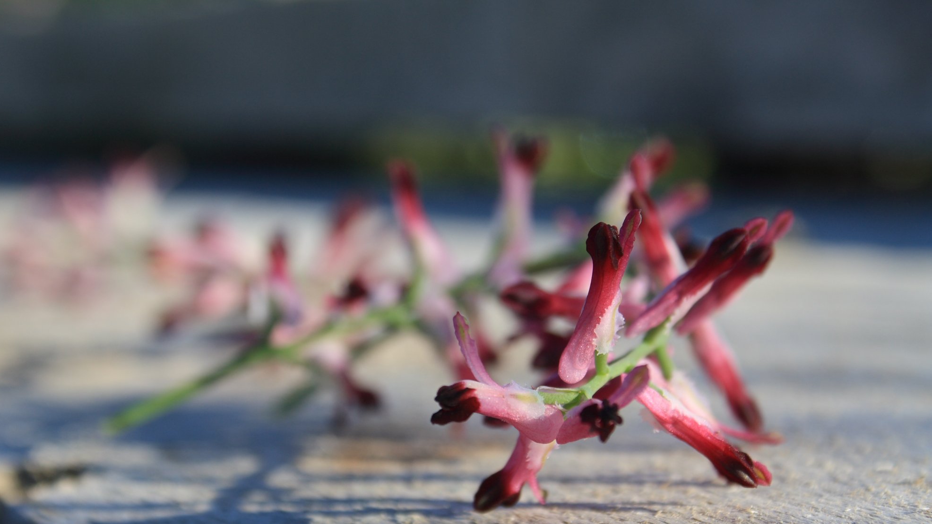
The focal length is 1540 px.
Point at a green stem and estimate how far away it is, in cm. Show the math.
Position in the image: (253, 358)
Opposite edges: (105, 424), (409, 302)
Apparent span = √((409 - 105)² + (424 - 302)²) = 328 px
True span ≈ 2.6 cm
Distance = focal length × true span / apparent span = 1540 × 2.6 / 328 = 12.2 cm
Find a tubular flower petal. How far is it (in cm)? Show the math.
Position in the image: (599, 297)
Opposite edges: (575, 382), (630, 213)
Apparent span = √((630 - 575)² + (382 - 213)²) = 178 px
True span ≈ 1.1 cm
Distance = focal length × true span / apparent span = 1540 × 1.1 / 178 = 9.5 cm
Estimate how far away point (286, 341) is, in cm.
12.1
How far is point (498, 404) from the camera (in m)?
0.09
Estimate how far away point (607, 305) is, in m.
0.10
